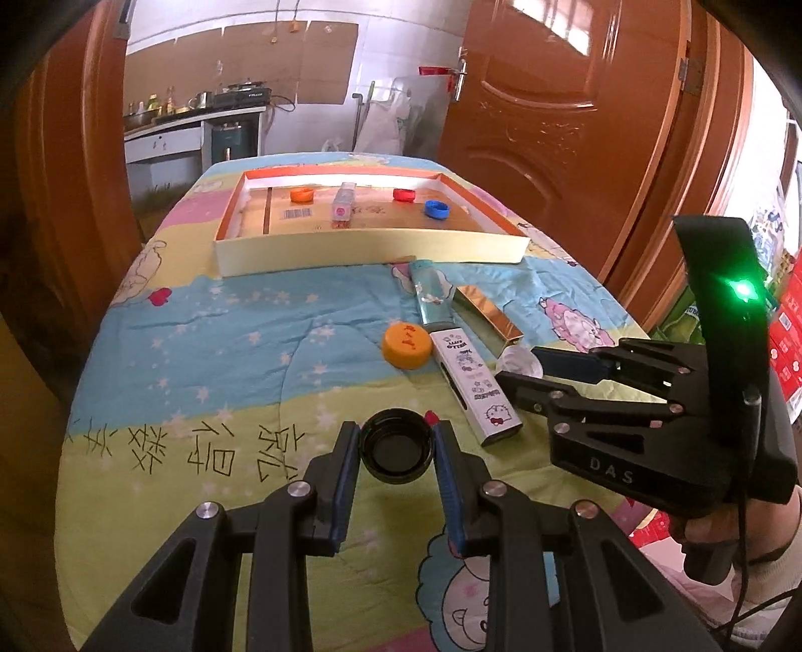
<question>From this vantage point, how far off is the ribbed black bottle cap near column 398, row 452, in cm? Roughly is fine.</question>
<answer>roughly 12 cm</answer>
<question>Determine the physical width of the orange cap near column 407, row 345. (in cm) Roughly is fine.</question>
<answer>roughly 3 cm</answer>
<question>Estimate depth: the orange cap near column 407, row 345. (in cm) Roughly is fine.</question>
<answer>roughly 18 cm</answer>
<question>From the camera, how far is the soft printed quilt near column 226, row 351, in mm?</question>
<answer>roughly 165 mm</answer>
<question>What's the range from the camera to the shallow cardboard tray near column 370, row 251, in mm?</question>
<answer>roughly 246 mm</answer>
